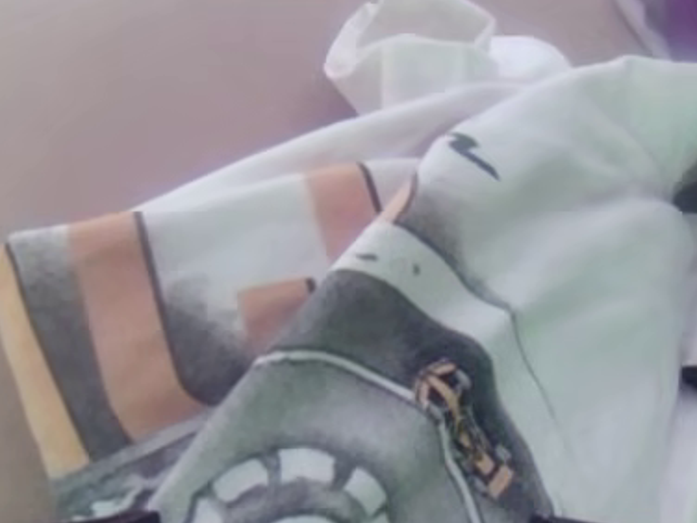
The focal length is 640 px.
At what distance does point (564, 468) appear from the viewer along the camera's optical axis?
0.517ft

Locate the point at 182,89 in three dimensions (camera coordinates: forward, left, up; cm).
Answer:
(22.1, 5.9, 6.3)

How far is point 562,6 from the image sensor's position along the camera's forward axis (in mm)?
365

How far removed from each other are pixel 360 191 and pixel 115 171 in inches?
3.54

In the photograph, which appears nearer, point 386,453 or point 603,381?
point 386,453

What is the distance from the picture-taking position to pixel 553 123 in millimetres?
186

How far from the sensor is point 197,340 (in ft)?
0.443

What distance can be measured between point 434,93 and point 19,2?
159 millimetres

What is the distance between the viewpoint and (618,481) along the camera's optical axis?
165 millimetres

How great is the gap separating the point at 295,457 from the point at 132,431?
1.46 inches

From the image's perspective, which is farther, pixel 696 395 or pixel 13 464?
pixel 696 395

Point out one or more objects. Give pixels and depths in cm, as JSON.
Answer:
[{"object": "shirt", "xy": [590, 208], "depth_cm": 18.8}]

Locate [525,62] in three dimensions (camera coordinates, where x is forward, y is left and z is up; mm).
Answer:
(220, -64, 74)

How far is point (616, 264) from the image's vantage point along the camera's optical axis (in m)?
0.187

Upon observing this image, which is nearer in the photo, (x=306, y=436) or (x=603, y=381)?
(x=306, y=436)

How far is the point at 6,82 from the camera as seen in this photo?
0.193 metres

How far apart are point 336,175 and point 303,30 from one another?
0.129 m

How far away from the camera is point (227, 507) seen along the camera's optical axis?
0.117m
